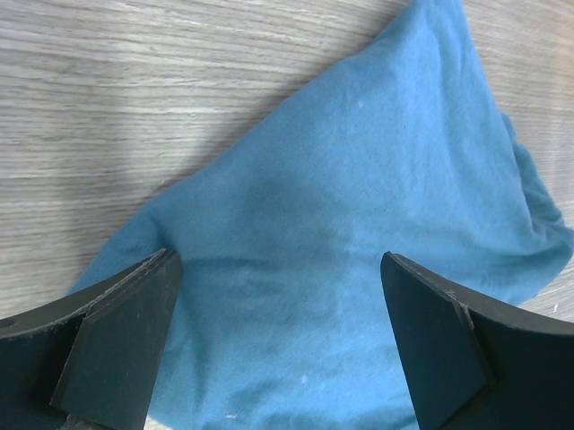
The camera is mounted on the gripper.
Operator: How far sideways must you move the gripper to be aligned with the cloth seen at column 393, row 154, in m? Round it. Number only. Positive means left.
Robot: -0.06
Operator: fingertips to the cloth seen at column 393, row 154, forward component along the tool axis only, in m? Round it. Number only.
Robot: 0.06
